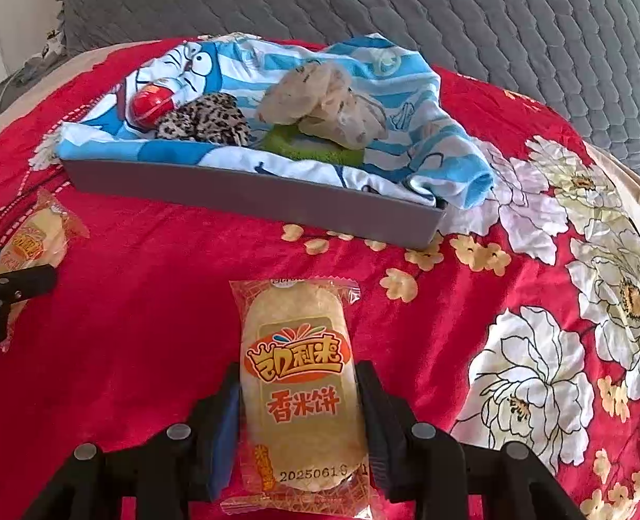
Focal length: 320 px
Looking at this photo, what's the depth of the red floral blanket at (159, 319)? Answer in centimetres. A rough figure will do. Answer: It's 16 cm away.
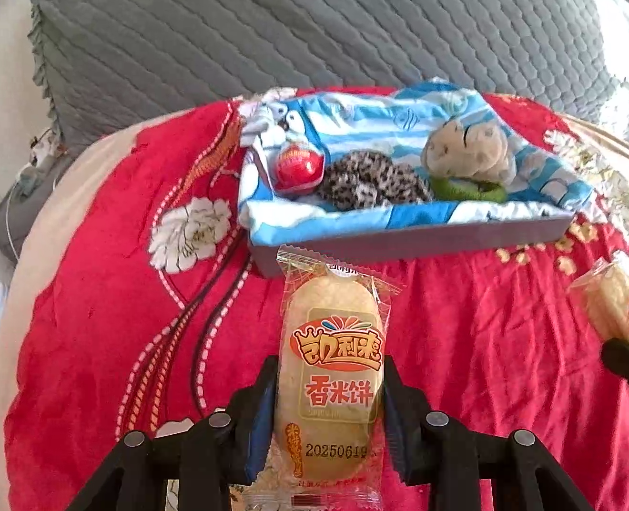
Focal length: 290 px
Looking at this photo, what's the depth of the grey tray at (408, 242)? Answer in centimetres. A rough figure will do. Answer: It's 21 cm away.
